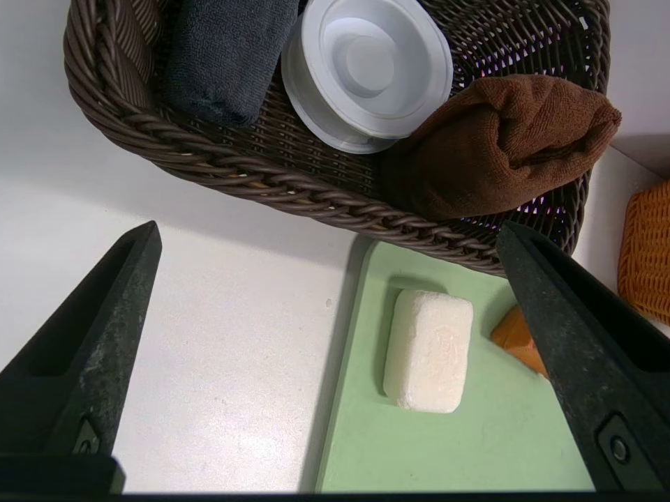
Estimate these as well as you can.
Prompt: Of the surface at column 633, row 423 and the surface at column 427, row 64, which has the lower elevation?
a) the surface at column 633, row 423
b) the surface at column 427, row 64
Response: b

